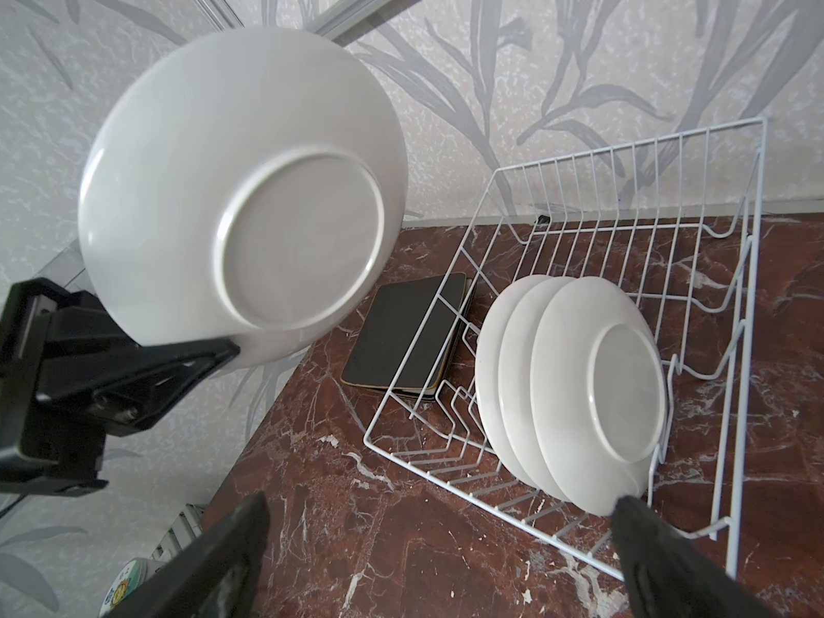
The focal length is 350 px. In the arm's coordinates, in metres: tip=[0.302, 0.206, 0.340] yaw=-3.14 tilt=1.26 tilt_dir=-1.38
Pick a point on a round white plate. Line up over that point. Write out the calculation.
Round white plate: pixel (597, 374)
Where the gripper would land: (617, 605)
Gap right in the image ≈ 0.049 m, after correcting for the viewing angle (in raw pixels, the point is left of the landing spot)
Gap up in the image ≈ 0.126 m
Image right, in the arm's axes = (cos(yaw), sin(yaw)) = (cos(-3.14), sin(-3.14)) = (-1.000, -0.002)
Image up, in the arm's axes = (-sin(yaw), cos(yaw)) = (0.002, -1.000)
Move = gap right * image right + gap up * image up = 0.049 * (-1.000, -0.002) + 0.126 * (0.002, -1.000) = (-0.049, -0.126) m
Goal = tip + move = (0.302, 0.206) + (-0.049, -0.126) = (0.253, 0.080) m
Length of the move = sqrt((-0.049)^2 + (-0.126)^2) = 0.135 m
Lined up already (within 0.02 m)? 0.135 >= 0.02, so no
